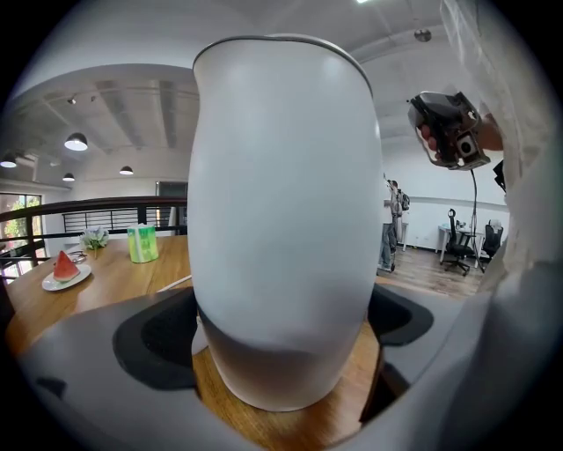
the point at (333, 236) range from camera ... 4.2 cm
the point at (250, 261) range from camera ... 4.3 cm
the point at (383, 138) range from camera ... 297.0 cm
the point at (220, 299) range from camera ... 5.0 cm
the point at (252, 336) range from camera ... 4.9 cm
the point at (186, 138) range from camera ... 367.2 cm
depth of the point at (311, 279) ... 4.4 cm
